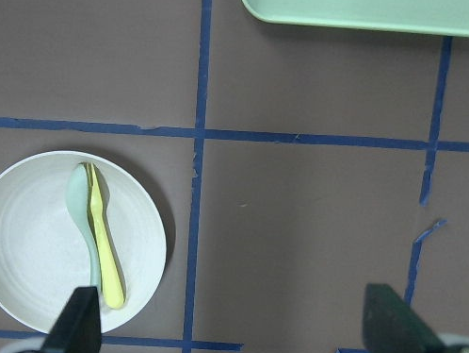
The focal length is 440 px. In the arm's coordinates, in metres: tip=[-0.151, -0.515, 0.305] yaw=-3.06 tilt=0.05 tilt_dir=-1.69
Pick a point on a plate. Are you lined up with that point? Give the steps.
Plate: at (22, 247)
Going straight down, the gripper lands at: (213, 182)
Error right in the image ≈ -0.209 m
Error up in the image ≈ -0.069 m
Image right, in the arm's axes = (cos(yaw), sin(yaw)) = (cos(-3.06), sin(-3.06)) = (-0.997, -0.082)
Image up, in the arm's axes = (-sin(yaw), cos(yaw)) = (0.082, -0.997)
Move = error right * image right + error up * image up = -0.209 * (-0.997, -0.082) + (-0.069) * (0.082, -0.997) = (0.203, 0.086) m
New position = tip + move = (-0.151, -0.515) + (0.203, 0.086) = (0.052, -0.429) m
Distance to move = sqrt(0.203^2 + 0.086^2) = 0.220 m
Lined up (within 0.02 m)? 0.220 >= 0.02, so no
